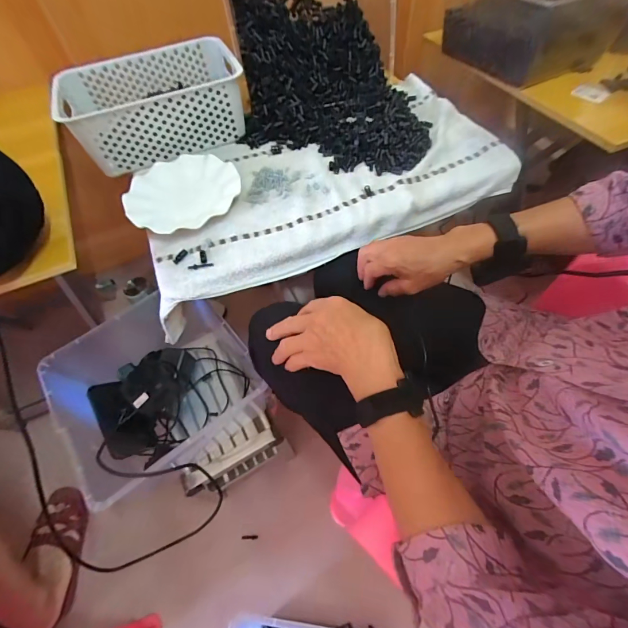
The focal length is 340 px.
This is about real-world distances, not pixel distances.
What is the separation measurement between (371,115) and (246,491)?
84.4 centimetres

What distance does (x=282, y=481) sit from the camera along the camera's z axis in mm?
795

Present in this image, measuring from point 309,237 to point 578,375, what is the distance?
1.169 feet

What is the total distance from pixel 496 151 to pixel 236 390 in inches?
25.33

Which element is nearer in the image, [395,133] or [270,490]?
[395,133]

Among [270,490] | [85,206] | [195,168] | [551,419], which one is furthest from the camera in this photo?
[85,206]

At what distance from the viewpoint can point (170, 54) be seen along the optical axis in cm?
65.9

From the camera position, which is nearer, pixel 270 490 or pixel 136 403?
pixel 136 403

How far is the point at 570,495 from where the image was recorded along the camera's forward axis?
0.206m

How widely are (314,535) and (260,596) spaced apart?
0.485 feet

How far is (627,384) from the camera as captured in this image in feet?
0.807

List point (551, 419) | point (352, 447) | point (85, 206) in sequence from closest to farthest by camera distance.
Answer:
point (551, 419) < point (352, 447) < point (85, 206)

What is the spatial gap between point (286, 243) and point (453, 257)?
9.04 inches

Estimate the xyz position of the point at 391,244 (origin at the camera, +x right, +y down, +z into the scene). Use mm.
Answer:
(102, -92, 450)

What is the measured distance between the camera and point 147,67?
657mm

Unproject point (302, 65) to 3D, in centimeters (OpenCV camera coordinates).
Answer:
(-2.2, -49.7, 68.3)

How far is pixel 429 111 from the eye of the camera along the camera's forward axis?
0.662 meters

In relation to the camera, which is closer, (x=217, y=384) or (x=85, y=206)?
(x=217, y=384)

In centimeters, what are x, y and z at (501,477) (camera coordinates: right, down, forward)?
(17.1, 14.9, 31.2)

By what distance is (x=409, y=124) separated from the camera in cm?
61.0

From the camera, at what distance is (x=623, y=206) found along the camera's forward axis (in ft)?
1.162

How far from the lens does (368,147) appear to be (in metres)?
0.596

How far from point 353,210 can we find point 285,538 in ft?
2.251
